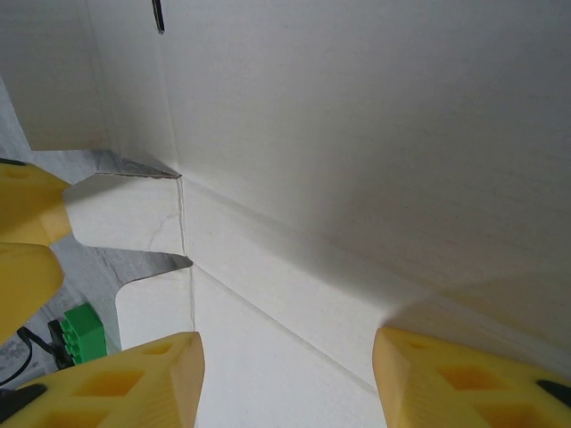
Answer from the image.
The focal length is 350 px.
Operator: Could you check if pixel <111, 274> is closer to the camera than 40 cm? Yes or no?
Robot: Yes.
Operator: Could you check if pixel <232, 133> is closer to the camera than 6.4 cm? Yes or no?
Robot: No.
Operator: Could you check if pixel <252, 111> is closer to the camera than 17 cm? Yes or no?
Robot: Yes.
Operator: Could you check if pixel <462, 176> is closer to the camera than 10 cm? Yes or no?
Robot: Yes.
